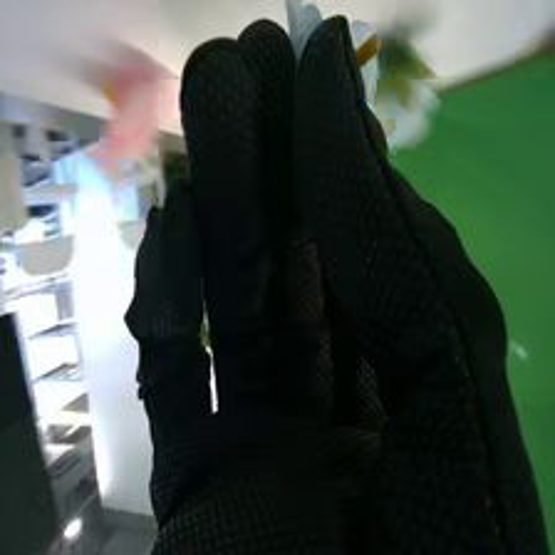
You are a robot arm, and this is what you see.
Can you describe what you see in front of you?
A large black textured glove or gloved hand fills the middle of my view. Behind it are some blurred pink and white flowers, with a green surface on the right. On the left is a bright, blurry background with what look like white shelves.
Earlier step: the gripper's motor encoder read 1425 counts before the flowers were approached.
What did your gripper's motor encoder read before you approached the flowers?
1425 counts.
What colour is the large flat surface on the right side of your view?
It is green.
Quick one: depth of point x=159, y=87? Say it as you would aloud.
One hundred thirty-four millimetres
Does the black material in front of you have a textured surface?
Yes, it has a fine mesh-like texture.
